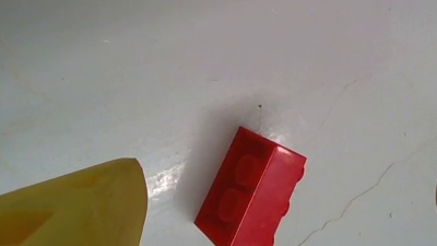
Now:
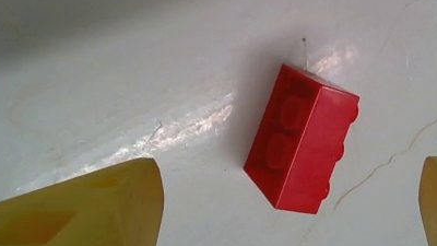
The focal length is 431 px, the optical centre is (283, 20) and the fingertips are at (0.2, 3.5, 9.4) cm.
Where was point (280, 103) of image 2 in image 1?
[235, 161]
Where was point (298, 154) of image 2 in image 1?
[251, 206]
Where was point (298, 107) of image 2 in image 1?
[252, 165]
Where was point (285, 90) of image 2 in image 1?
[240, 150]
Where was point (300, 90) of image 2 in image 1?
[255, 149]
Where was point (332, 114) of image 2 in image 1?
[283, 171]
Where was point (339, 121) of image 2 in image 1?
[287, 179]
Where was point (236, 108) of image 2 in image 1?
[195, 164]
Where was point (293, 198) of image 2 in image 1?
out of view
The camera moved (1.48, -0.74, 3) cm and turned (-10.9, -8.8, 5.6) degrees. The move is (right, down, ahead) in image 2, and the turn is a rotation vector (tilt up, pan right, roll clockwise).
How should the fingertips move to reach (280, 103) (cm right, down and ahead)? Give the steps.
Same point in image 1: (235, 161)
Lens distortion: small
Corrected for the turn = (235, 161) rotated by (10.9, 8.8, -5.6) degrees = (312, 75)
Shift in x = 312 − 280 = 32 px
Pixels from centre = 312 − 283 = 29 px
Depth = (focal length × move right − pixels from centre × move ahead) / shift = (431 × 1.48 − 29 × 3) / 32 = (637.88 − 87) / 32 = 550.88 / 32 = 17.2 cm
Right of the camera = (x − centre x) × depth / focal length = (280 − 283) × 17.2 / 431 = -0.1 cm
Down from the camera = (y − centre y) × depth / focal length = (103 − 20) × 17.2 / 431 = 3.3 cm
Offset = (right, down, depth) − fingertips = (-0.1, 3.3, 17.2) − (0.2, 3.5, 9.4) = (-0.3, -0.2, 7.8) cm
Between the fingers? no
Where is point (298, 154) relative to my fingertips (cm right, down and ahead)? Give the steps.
Same point in image 1: (251, 206)
Lens distortion: small
Corrected for the turn = (251, 206) rotated by (10.9, 8.8, -5.6) degrees = (331, 114)
Shift in y = 114 − 154 = -40 px
Pixels from centre = 114 − 20 = 94 px
Depth = (focal length × move down − pixels from centre × move ahead) / shift = (431 × (-0.74) − 94 × 3) / (-40) = (-318.94 − 282) / (-40) = -600.94 / (-40) = 15.0 cm
Right of the camera = (x − centre x) × depth / focal length = (298 − 283) × 15.0 / 431 = 0.5 cm
Down from the camera = (y − centre y) × depth / focal length = (154 − 20) × 15.0 / 431 = 4.7 cm
Offset = (right, down, depth) − fingertips = (0.5, 4.7, 15.0) − (0.2, 3.5, 9.4) = (0.3, 1.2, 5.6) cm
Between the fingers? no
